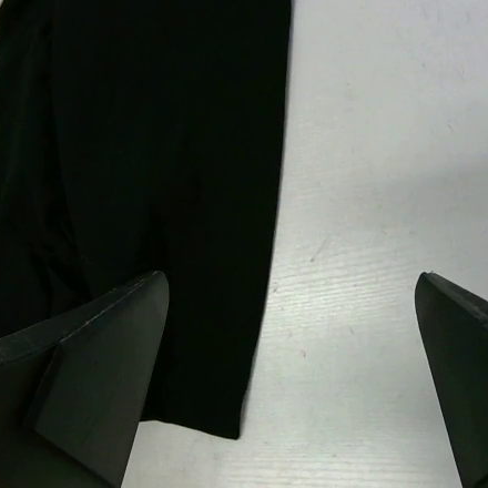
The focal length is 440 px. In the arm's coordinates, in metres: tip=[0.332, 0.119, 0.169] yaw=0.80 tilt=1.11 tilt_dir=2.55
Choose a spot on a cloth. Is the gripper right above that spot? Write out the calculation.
Cloth: at (140, 144)
Spot straight below the gripper: (365, 296)
Offset right in the picture ≈ -0.190 m
Offset up in the picture ≈ 0.132 m
Picture right, in the arm's axes = (cos(yaw), sin(yaw)) = (cos(0.80), sin(0.80)) = (0.697, 0.717)
Picture up, in the arm's axes = (-sin(yaw), cos(yaw)) = (-0.717, 0.697)
Move = offset right * picture right + offset up * picture up = -0.190 * (0.697, 0.717) + 0.132 * (-0.717, 0.697) = (-0.227, -0.044) m
Target = tip + move = (0.332, 0.119) + (-0.227, -0.044) = (0.105, 0.075) m
Distance to move = sqrt((-0.227)^2 + (-0.044)^2) = 0.231 m
Lined up (within 0.02 m)? 0.231 >= 0.02, so no
